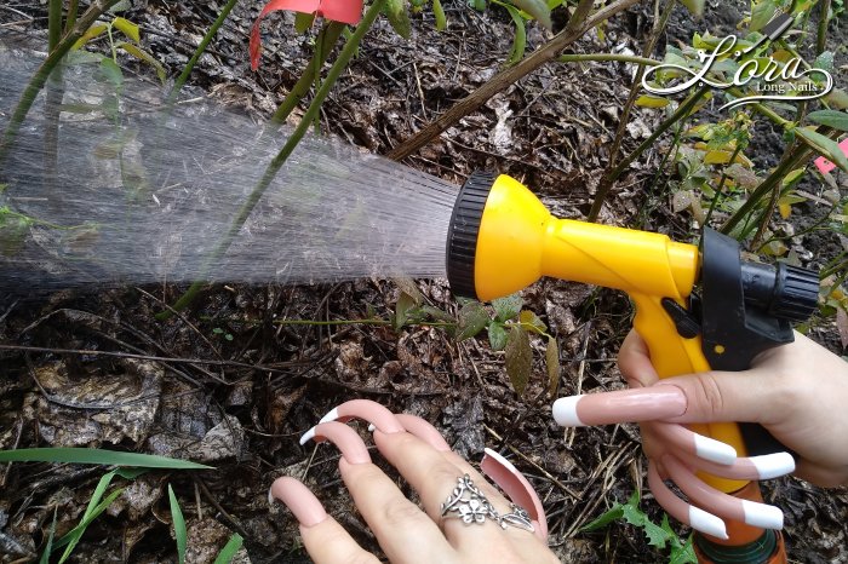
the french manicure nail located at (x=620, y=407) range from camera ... 36 cm
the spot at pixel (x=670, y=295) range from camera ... 37 cm
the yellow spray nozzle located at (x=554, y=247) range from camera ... 38 cm
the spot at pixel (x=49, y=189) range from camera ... 46 cm
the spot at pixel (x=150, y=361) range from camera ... 48 cm
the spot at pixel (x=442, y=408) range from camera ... 55 cm
